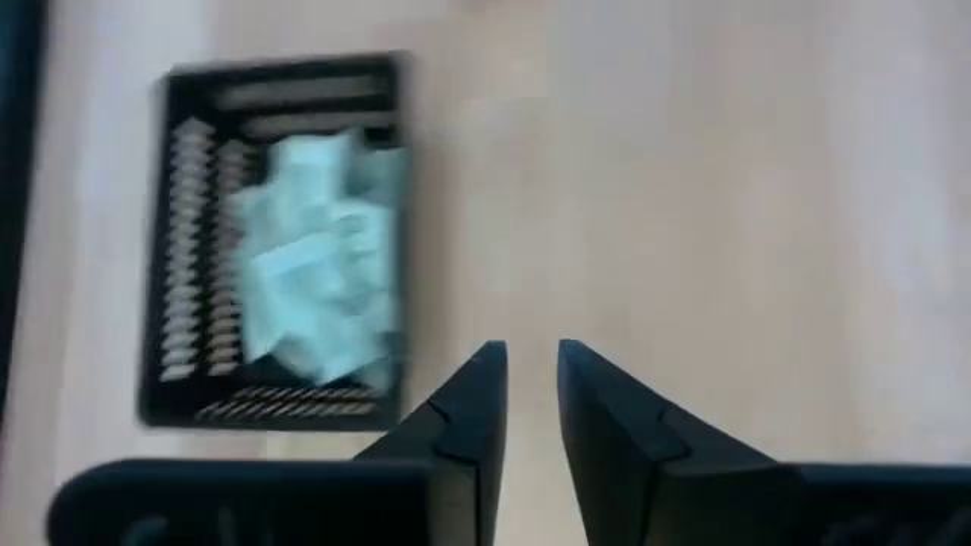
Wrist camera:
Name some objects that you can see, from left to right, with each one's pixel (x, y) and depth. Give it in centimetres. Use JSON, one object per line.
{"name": "black plastic basket", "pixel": [219, 125], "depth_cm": 23.5}
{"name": "light blue cloth", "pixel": [317, 264], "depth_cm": 20.8}

